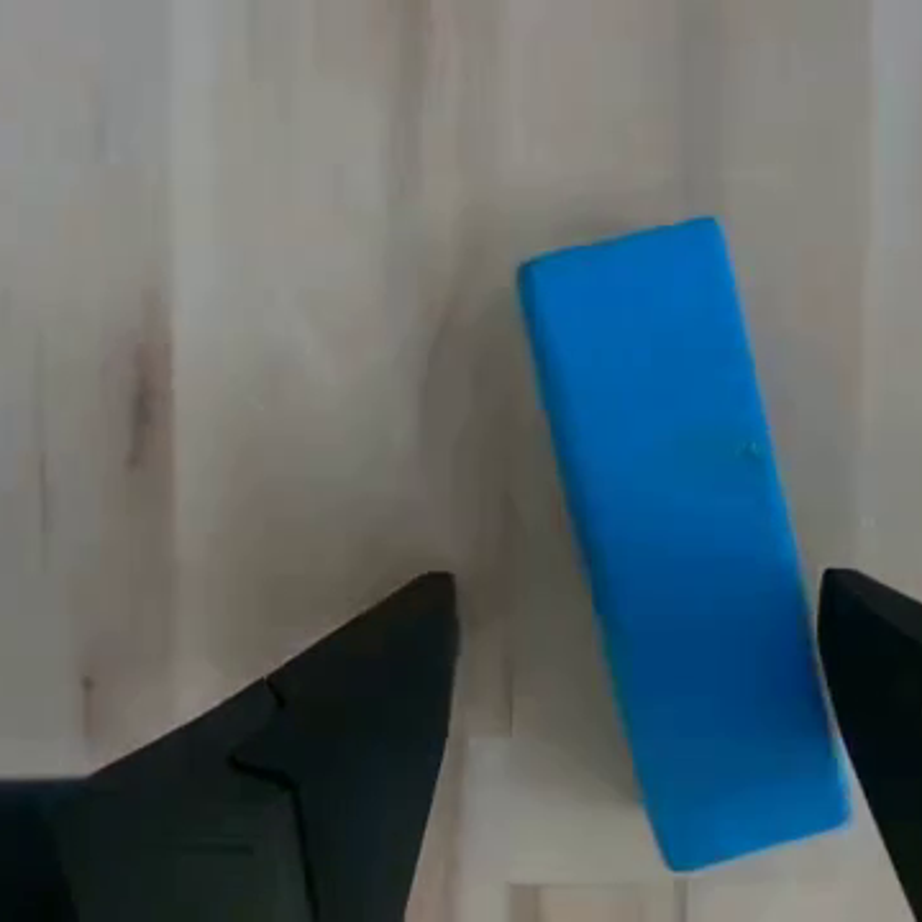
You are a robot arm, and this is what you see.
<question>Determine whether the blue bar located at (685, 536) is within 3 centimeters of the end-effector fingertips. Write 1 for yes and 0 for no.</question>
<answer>1</answer>
